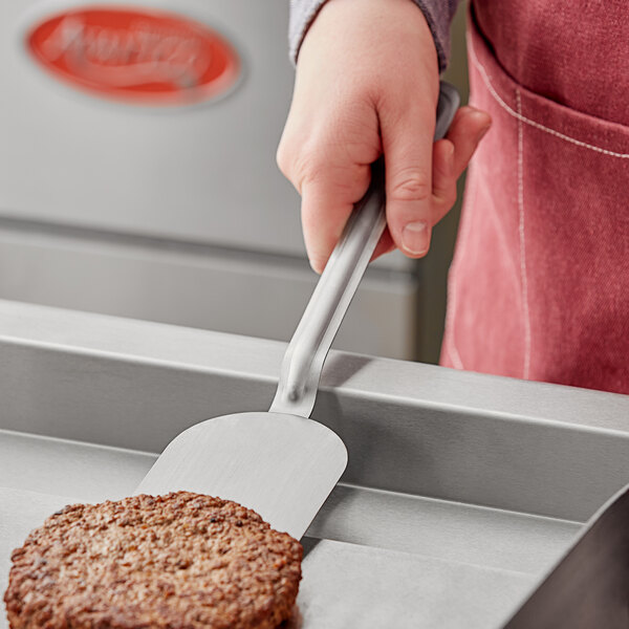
I need the actual distance from the red oval logo near (136, 56) to the metal handle near (340, 283), not the on-screen one. Answer in inches. Answer: 22.1
camera to the spot at pixel (562, 413) longer than camera to the red oval logo? Answer: No.
How far off is the spatula near (286, 435) from whoever took this picture? Answer in inches. Answer: 21.9
What is the distance between the camera and the metal handle near (340, 283)? Answer in inches. Answer: 23.5
Which of the two, the spot at pixel (277, 83) or the spot at pixel (100, 530), is further from the camera? Answer: spot at pixel (277, 83)
Distance of the spot at pixel (85, 475) from the lens? Answer in inches. Answer: 23.1
